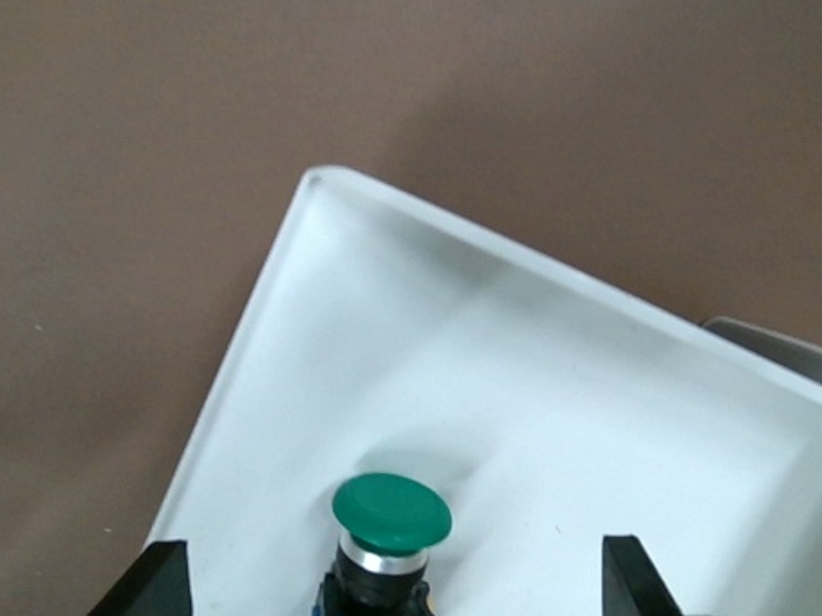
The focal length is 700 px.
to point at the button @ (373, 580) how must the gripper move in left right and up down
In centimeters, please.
Left 1.0cm, then down 3.3cm.

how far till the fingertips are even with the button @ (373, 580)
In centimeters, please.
About 4.6cm.

